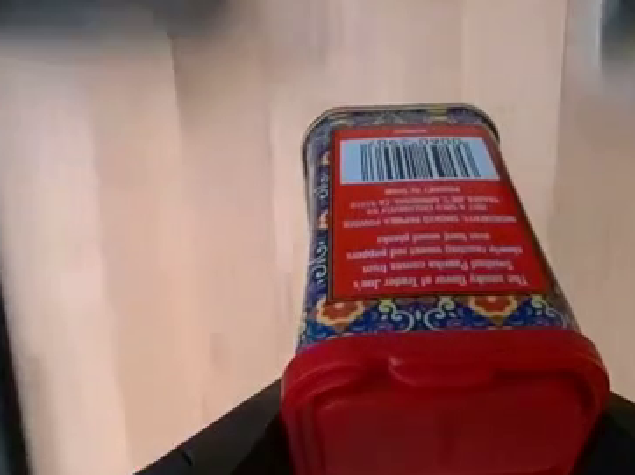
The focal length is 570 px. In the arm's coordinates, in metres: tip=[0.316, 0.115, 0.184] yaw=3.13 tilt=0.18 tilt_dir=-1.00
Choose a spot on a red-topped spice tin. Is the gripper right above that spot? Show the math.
Red-topped spice tin: at (441, 368)
Going straight down, the gripper lands at: (434, 409)
Gap right in the picture ≈ 0.002 m
Gap up in the picture ≈ 0.018 m
Picture right, in the arm's axes = (cos(yaw), sin(yaw)) = (cos(3.13), sin(3.13)) = (-1.000, 0.012)
Picture up, in the arm's axes = (-sin(yaw), cos(yaw)) = (-0.012, -1.000)
Move = gap right · picture right + gap up · picture up = 0.002 · (-1.000, 0.012) + 0.018 · (-0.012, -1.000) = (-0.002, -0.018) m
New position = tip + move = (0.316, 0.115) + (-0.002, -0.018) = (0.314, 0.097) m
Length of the move = √((-0.002)² + (-0.018)²) = 0.018 m
Lined up (within 0.02 m)? 0.018 < 0.02, so yes
